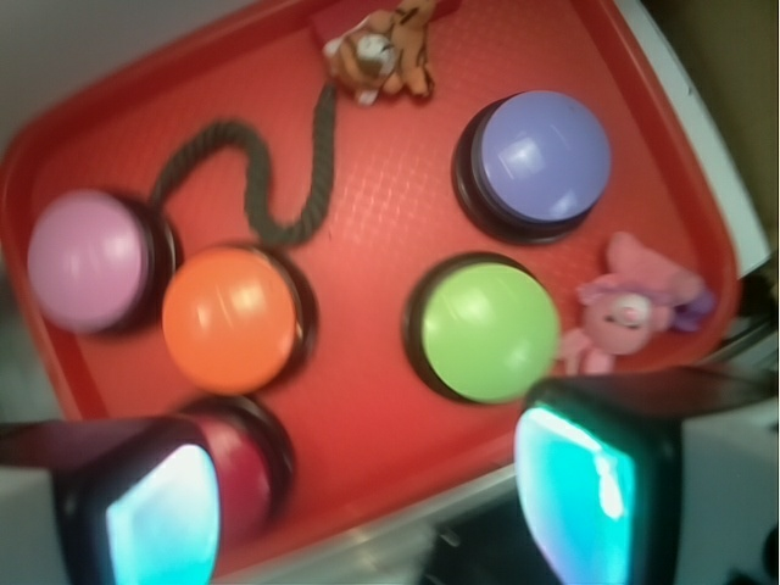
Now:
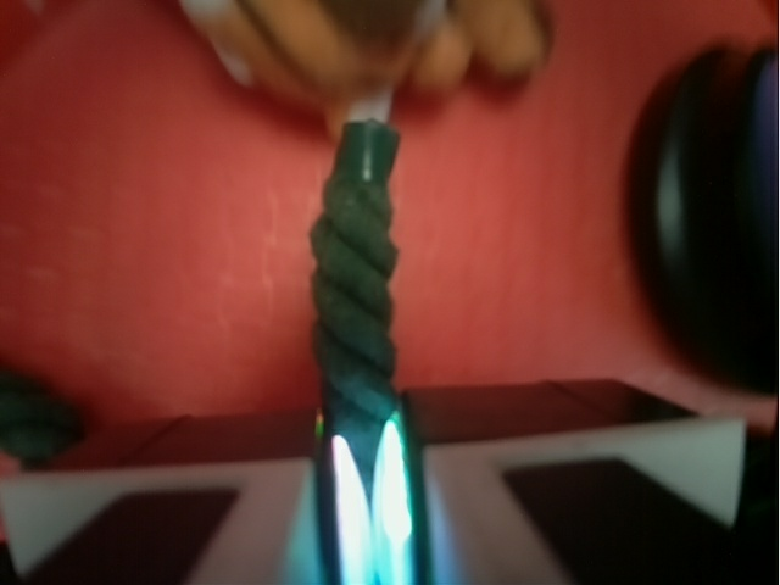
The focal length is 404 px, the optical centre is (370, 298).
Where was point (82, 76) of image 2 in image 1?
[283, 62]
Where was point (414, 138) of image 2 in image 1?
[384, 110]
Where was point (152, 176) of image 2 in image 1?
[296, 100]
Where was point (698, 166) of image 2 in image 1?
[473, 136]
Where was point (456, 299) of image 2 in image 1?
[382, 167]
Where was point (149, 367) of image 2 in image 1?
[276, 158]
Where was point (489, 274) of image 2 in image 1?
[396, 162]
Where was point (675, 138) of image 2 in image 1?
[473, 128]
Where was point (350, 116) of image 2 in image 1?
[361, 96]
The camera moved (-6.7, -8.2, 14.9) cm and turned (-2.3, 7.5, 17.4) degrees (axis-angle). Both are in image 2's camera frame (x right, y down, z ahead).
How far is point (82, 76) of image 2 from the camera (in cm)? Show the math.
Match in image 1: (283, 62)
Lens distortion: too large to triangulate
Estimated depth ≈ 7.6 cm
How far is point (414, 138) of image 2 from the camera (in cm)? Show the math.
Match in image 1: (384, 110)
Lens distortion: small
Without the rotation = (384, 110) rotated by (2.3, -7.5, -17.4) degrees = (270, 100)
Parallax in x = 270 − 414 = -144 px
Pixels from centre = 270 − 370 = -100 px
Depth = (focal length × move right − pixels from centre × move ahead) / parallax = (404 × (-6.7) − (-100) × 14.9) / (-144) = (-2706.8 − (-1490)) / (-144) = -1216.8 / (-144) = 8.4 cm
